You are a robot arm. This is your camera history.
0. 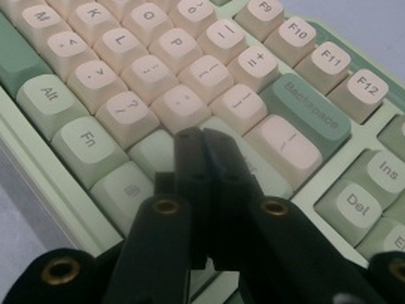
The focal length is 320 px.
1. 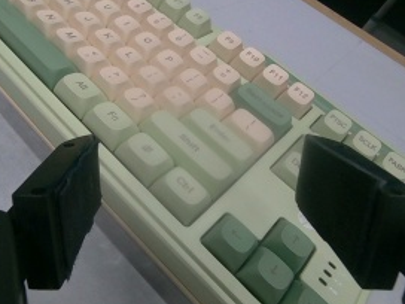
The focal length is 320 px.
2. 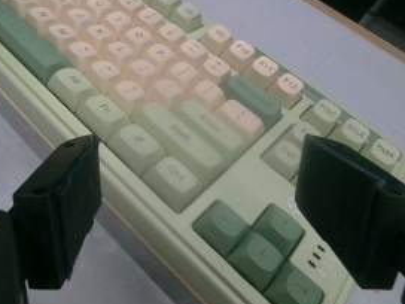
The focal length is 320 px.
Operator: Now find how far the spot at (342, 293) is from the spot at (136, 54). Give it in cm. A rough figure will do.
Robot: ~16 cm
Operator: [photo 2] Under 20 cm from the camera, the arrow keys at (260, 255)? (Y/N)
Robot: Y
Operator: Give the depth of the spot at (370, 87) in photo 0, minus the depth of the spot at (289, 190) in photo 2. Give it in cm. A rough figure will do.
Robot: -3 cm
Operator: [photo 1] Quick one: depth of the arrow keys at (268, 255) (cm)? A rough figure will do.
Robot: ~13 cm
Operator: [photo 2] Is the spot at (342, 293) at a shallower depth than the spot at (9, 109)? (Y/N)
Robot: Y
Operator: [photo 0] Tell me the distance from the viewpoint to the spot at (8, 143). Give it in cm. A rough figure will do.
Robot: ~11 cm
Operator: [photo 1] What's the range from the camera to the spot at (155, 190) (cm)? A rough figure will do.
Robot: ~14 cm
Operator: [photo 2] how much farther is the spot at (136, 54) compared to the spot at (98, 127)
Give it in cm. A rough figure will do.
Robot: ~4 cm
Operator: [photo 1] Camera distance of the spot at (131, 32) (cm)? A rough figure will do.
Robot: ~19 cm
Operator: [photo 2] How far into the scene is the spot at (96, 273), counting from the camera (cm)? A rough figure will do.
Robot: ~13 cm
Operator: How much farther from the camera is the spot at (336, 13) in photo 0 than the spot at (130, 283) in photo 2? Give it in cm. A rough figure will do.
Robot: 10 cm
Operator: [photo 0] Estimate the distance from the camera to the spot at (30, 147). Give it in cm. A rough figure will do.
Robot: ~11 cm
